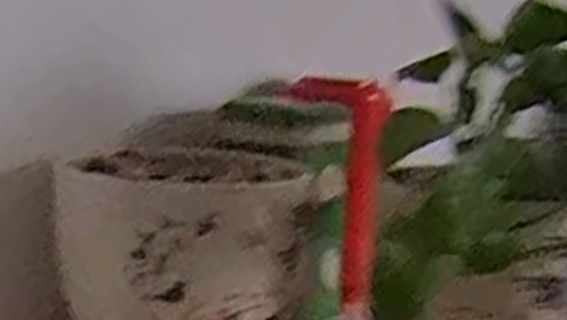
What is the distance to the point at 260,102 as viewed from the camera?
0.772 metres

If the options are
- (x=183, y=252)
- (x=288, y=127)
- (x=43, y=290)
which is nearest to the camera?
(x=183, y=252)

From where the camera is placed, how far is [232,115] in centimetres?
78.4

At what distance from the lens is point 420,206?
63.5 cm

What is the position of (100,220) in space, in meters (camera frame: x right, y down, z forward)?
(-0.114, 0.038, 0.656)

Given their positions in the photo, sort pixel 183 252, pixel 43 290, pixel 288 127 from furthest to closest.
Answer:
pixel 288 127 → pixel 43 290 → pixel 183 252

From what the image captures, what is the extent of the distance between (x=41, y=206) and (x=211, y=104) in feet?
0.551

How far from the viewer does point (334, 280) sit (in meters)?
0.824

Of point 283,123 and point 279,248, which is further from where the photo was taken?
point 283,123

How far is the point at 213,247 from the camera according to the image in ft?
2.049

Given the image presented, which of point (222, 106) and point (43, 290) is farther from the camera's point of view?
point (222, 106)

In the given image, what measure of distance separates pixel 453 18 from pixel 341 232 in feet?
0.698

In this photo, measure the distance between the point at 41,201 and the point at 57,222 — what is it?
0.057ft

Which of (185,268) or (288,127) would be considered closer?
(185,268)

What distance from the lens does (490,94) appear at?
0.712 metres

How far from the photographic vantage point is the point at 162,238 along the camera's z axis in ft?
2.036

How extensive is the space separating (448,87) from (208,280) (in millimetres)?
229

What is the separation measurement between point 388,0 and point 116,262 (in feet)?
0.851

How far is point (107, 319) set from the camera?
66.8 centimetres

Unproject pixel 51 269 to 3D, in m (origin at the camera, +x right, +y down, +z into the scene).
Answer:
(-0.151, 0.072, 0.684)

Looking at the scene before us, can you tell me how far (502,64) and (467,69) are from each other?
0.104 ft

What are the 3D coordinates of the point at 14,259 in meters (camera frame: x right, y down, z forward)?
(-0.177, 0.066, 0.695)

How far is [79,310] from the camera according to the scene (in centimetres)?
68.0
